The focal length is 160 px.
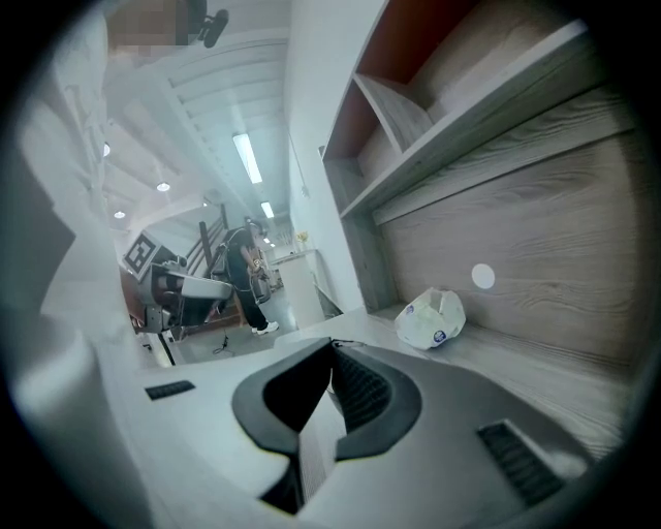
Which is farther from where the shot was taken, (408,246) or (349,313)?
(349,313)

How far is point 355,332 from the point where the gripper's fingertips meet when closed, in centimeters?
36.3

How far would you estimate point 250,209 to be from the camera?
351.2 cm

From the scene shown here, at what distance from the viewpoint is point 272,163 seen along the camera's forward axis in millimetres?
2485

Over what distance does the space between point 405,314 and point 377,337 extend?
112 mm

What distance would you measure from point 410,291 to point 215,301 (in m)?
0.512

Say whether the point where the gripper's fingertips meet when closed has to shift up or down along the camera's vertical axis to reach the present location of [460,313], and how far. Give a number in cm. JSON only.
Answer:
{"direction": "down", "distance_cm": 5.7}

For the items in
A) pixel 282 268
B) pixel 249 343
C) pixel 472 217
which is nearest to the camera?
pixel 472 217

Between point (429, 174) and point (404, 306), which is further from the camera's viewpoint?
point (404, 306)

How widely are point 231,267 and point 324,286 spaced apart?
1222 mm

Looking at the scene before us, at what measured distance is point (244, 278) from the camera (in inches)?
68.57

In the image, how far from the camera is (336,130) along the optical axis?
1.164ft

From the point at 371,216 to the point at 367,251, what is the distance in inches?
4.95

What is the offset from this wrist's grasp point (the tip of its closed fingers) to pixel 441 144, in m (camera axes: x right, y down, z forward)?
(0.154, -0.208, 0.043)

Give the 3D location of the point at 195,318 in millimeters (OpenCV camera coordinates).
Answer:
(-237, 101, 216)

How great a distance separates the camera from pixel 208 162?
1788 mm

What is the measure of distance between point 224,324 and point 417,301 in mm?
2977

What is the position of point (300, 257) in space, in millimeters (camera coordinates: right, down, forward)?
(-280, -36, 1443)

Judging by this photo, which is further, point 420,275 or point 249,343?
point 249,343

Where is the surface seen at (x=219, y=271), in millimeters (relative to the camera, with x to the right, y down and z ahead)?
(-1243, 108, 1540)

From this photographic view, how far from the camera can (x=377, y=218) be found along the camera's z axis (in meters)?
0.509

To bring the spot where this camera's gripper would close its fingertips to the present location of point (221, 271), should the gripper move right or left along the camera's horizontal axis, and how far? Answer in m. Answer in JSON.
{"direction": "left", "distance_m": 1.219}

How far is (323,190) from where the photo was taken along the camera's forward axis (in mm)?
1021

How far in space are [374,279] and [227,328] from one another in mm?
2759

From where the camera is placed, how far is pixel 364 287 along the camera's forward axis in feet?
1.678

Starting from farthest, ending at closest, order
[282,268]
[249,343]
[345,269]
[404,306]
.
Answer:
[249,343] > [282,268] > [345,269] > [404,306]

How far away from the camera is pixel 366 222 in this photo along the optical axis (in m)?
0.518
